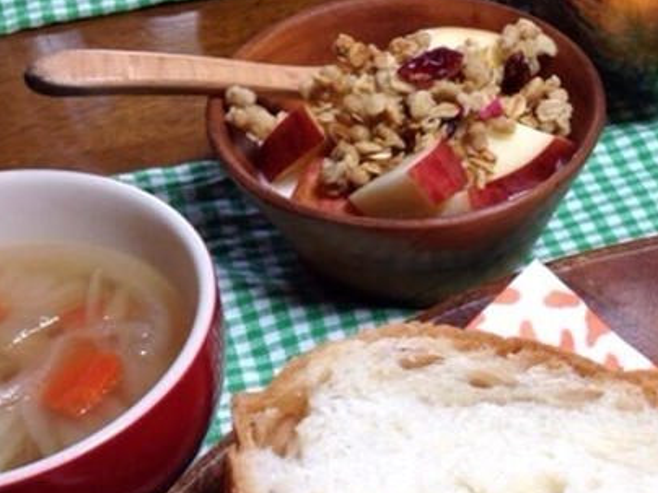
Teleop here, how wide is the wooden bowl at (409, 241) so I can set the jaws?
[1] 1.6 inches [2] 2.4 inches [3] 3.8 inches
[3]
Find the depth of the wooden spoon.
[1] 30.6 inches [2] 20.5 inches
[2]
